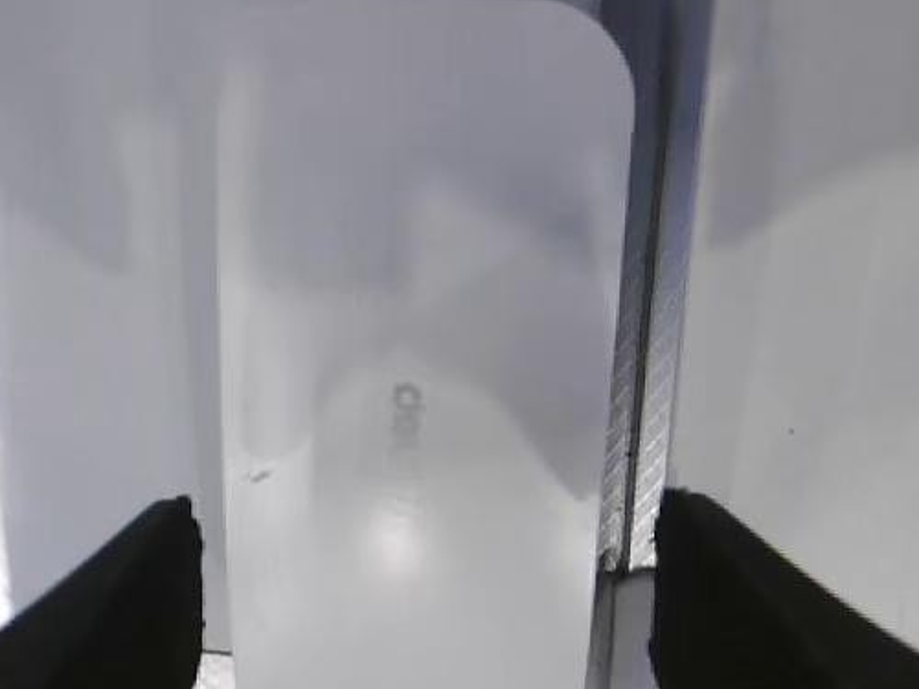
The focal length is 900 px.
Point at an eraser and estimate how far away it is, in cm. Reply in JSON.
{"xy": [419, 379], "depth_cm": 15.0}
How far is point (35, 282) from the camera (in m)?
0.19
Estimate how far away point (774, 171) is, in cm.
16.9
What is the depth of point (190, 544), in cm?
11.5
